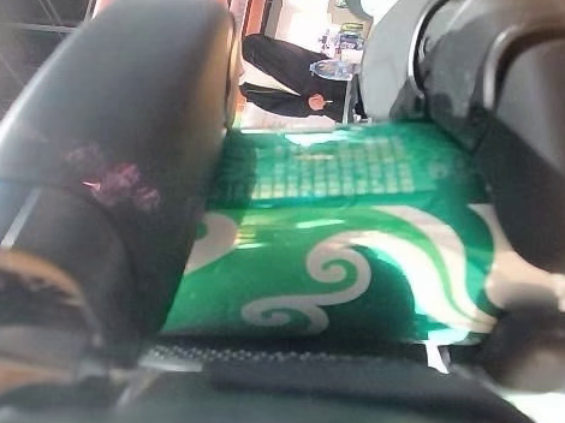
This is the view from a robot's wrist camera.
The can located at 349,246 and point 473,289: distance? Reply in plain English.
The segment joining the can located at 349,246 and point 473,289 has a length of 2.9 cm.
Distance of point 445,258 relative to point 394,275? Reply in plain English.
The distance from point 394,275 to point 445,258 is 1.1 cm.
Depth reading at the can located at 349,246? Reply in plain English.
The camera is separated from the can located at 349,246 by 8.1 cm.
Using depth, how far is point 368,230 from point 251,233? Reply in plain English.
The estimated distance from point 251,233 to point 368,230 is 2.5 cm.
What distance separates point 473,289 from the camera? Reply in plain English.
Point 473,289 appears at a camera distance of 8.6 cm.
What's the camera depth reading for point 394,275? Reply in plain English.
Point 394,275 appears at a camera distance of 8.3 cm.
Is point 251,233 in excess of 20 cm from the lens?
no
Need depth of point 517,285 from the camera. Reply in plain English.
The distance between the camera and point 517,285 comes out to 8.6 cm.
